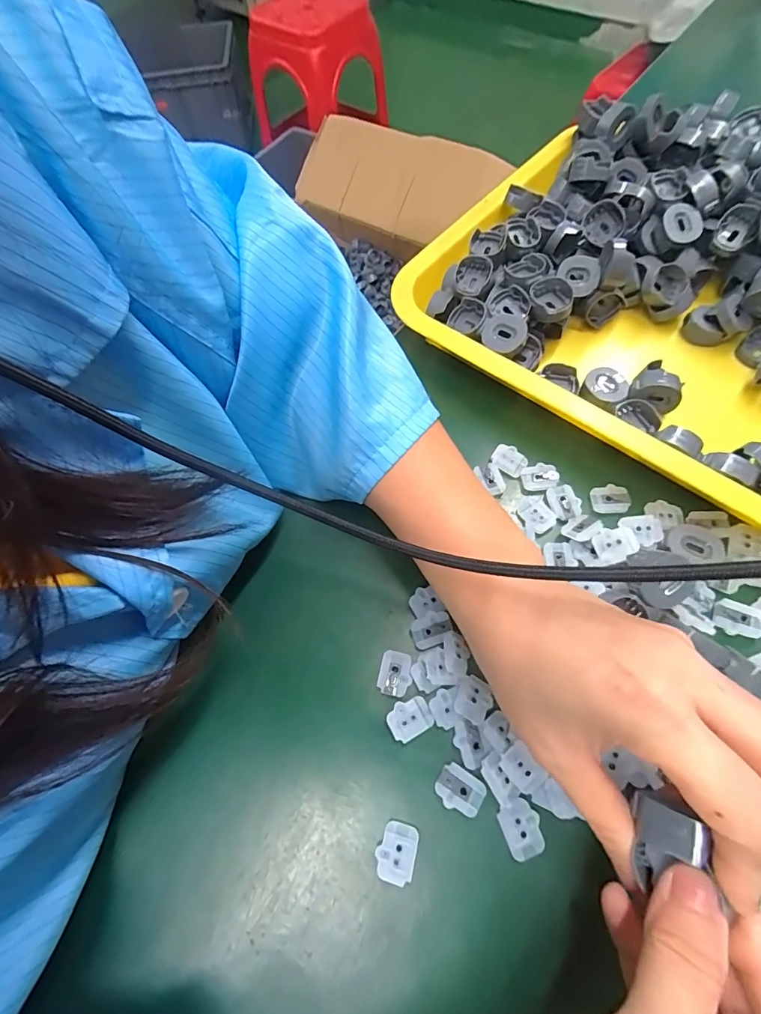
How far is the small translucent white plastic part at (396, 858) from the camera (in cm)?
19.3
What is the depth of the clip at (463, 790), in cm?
20.1
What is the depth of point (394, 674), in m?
0.223
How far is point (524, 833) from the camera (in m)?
0.192
